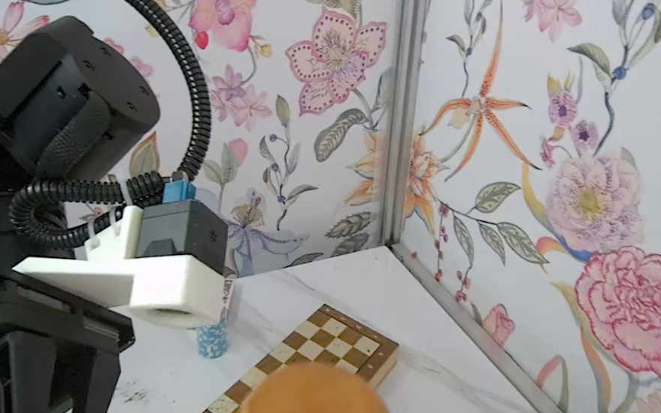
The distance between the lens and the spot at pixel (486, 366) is 26.4 in.
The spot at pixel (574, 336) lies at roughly 24.2 in from the camera.
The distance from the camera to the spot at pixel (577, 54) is 22.1 in.
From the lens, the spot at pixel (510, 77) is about 25.7 in away.
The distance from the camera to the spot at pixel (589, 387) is 23.7 in.
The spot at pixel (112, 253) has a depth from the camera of 8.5 in.
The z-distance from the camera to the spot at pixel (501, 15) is 25.6 in.
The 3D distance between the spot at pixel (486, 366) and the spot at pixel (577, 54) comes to 14.6 in.
